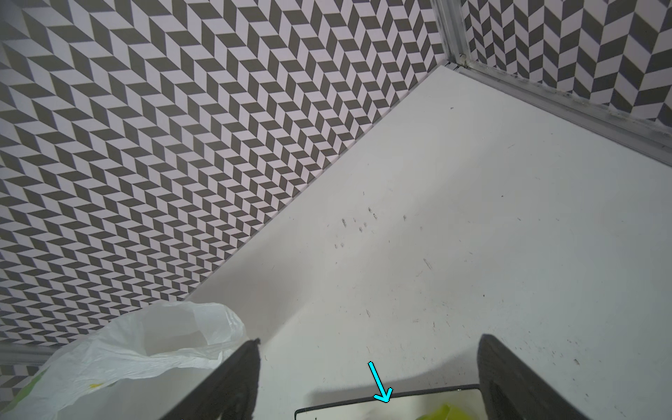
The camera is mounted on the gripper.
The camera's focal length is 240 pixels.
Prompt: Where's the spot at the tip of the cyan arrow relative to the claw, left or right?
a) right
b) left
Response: a

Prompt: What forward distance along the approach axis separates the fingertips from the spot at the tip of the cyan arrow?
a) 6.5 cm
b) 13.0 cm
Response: a

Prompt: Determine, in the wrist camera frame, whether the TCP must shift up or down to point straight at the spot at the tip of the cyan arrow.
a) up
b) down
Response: b

